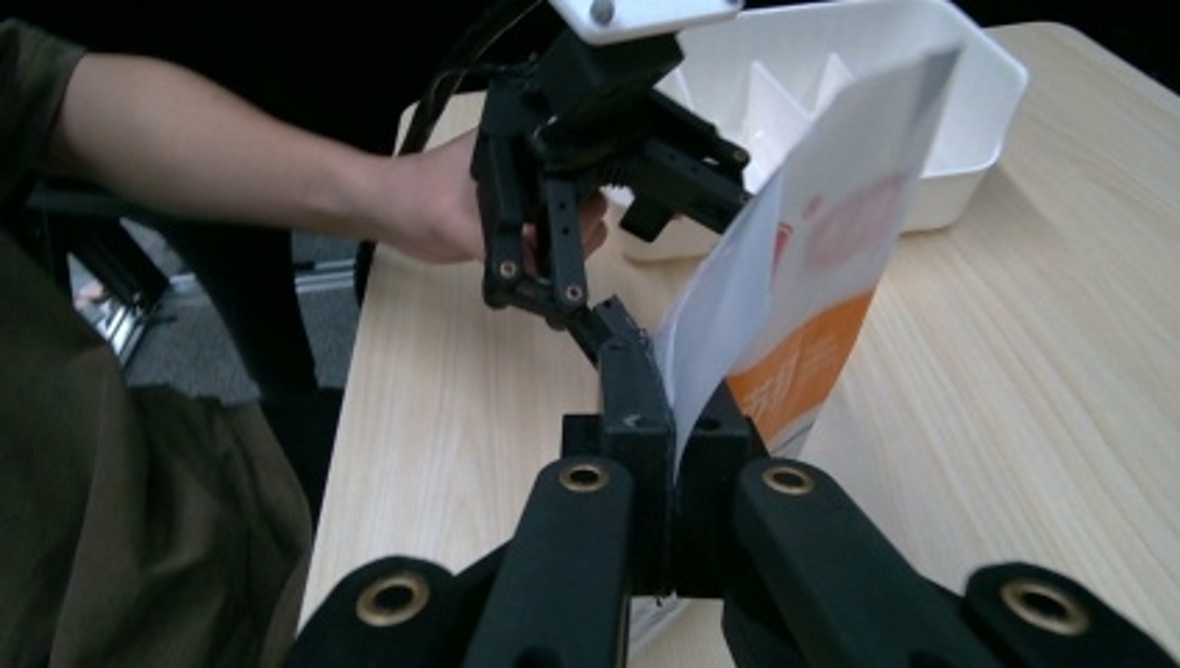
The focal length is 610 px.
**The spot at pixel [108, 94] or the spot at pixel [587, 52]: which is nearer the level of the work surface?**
spot at pixel [108, 94]

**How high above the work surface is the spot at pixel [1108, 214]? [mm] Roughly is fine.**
0

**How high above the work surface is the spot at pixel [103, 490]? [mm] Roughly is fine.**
18

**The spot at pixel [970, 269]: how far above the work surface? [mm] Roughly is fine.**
0

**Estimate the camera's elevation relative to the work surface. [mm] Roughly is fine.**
260

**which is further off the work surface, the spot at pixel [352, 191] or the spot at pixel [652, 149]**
spot at pixel [652, 149]

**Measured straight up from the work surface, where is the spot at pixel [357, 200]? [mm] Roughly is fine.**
89

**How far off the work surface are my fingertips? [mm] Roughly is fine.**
169

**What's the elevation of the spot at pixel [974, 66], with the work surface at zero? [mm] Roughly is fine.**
78

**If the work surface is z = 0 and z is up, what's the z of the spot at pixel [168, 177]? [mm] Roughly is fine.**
89

